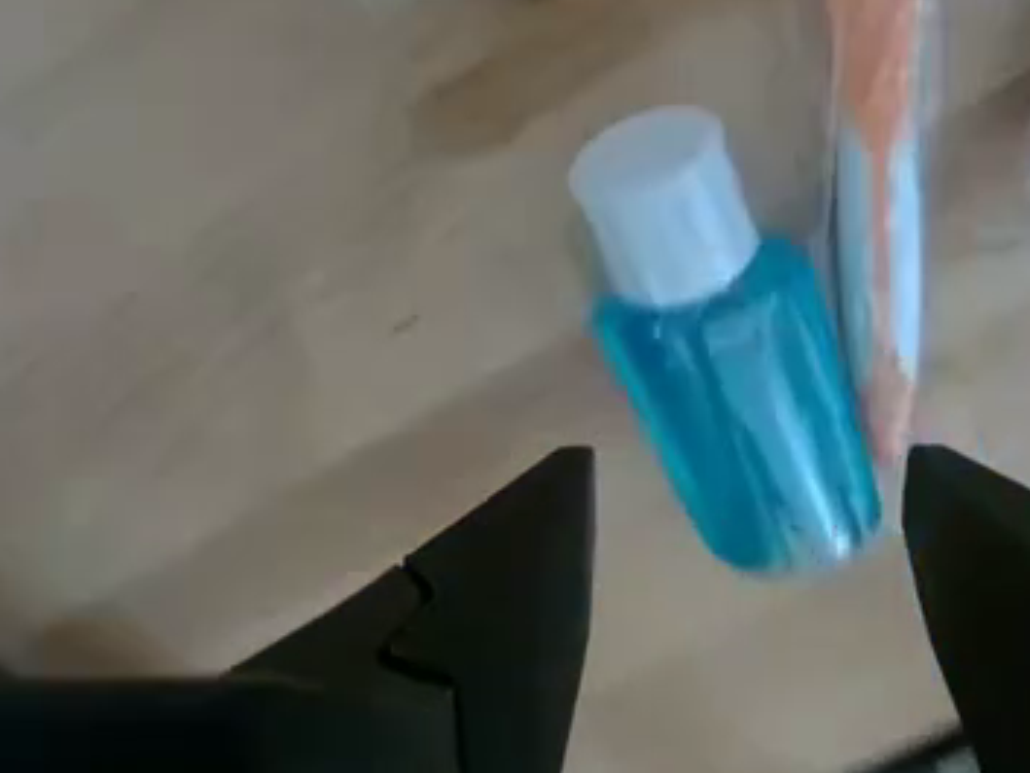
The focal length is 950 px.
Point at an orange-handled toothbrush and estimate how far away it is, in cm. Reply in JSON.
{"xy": [868, 158], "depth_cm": 15.3}
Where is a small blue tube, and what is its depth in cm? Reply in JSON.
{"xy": [722, 398], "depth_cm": 15.4}
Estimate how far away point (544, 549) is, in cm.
7.9
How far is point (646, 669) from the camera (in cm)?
22.5
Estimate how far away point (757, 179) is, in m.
0.152
